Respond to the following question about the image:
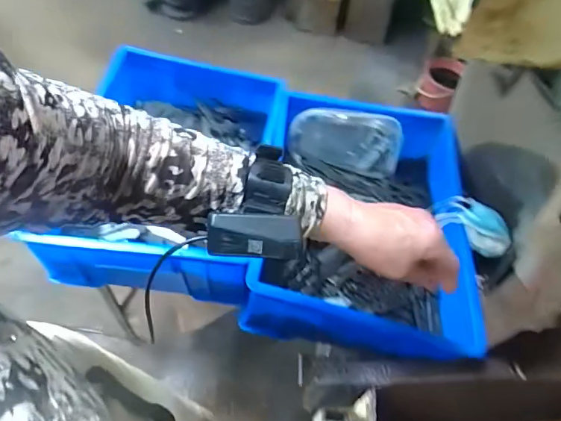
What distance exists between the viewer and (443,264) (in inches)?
14.92

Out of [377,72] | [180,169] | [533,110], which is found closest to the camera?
[180,169]

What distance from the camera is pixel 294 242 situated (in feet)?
0.995

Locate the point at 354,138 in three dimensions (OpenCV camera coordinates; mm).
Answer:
(133, -129, 745)

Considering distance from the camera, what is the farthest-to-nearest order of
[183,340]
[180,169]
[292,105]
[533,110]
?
[183,340]
[292,105]
[533,110]
[180,169]

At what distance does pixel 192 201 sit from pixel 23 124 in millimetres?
136

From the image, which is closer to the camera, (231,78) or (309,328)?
(309,328)

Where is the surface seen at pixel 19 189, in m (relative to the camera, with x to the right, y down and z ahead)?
(-0.132, -0.010, 0.209)

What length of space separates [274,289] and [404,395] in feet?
0.804

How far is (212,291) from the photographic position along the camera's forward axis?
1.977 ft

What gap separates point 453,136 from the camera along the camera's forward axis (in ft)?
2.334

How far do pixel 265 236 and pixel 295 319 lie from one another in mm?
286

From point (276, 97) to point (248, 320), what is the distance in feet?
1.346

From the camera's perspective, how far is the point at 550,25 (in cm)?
34.1

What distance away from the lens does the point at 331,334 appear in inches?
22.11

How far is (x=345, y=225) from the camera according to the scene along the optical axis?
13.72 inches

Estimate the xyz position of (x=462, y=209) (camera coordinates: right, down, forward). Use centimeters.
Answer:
(26.5, -0.2, 60.3)

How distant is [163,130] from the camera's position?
12.10 inches

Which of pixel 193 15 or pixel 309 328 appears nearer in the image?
pixel 309 328

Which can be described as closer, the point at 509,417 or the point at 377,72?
the point at 509,417

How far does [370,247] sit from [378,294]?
11.42 inches

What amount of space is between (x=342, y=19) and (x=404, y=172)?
1980 millimetres

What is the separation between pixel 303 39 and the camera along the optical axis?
7.123ft
